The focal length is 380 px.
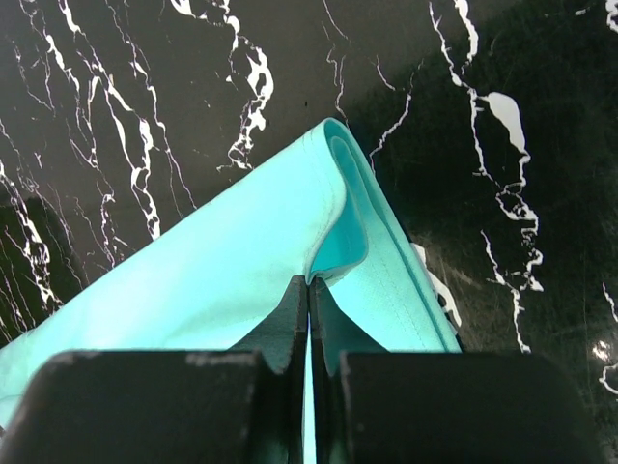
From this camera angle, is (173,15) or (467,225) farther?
(173,15)

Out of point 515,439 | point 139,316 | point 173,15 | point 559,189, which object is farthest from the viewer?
point 139,316

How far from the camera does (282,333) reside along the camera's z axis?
89 millimetres

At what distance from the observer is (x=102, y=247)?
1.068ft

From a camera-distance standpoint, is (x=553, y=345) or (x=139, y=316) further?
(x=139, y=316)

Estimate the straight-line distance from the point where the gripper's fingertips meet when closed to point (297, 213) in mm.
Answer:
52

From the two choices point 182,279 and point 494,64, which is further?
point 182,279

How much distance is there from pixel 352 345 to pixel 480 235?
10.9 cm

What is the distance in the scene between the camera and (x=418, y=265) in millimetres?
182

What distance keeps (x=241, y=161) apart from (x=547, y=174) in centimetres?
15.6

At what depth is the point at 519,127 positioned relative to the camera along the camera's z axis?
149 mm

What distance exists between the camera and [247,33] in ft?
0.666

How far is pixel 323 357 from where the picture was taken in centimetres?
7.5

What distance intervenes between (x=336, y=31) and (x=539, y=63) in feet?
0.291

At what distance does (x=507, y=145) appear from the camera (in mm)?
153

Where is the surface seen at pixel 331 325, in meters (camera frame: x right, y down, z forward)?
(0.005, 0.022, 0.095)

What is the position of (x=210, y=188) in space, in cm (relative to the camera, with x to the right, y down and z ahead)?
(-6.6, -3.0, 24.3)

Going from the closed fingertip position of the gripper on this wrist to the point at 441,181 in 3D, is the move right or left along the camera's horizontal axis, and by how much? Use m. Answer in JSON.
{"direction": "right", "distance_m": 0.060}

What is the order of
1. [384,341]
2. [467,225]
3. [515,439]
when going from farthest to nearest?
[384,341] → [467,225] → [515,439]

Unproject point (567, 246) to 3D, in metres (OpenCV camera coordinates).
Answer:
(0.102, 0.004, 0.150)

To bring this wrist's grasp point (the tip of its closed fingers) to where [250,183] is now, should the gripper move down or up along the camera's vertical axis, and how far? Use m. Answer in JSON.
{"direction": "up", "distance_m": 0.048}

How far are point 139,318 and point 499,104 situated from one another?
275mm

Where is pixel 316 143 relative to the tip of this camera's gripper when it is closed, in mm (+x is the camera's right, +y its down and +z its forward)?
(3, -62, 27)

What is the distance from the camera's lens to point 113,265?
1.057 feet

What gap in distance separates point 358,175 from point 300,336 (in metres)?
0.109

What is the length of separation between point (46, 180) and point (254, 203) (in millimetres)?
261

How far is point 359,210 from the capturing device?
184 mm
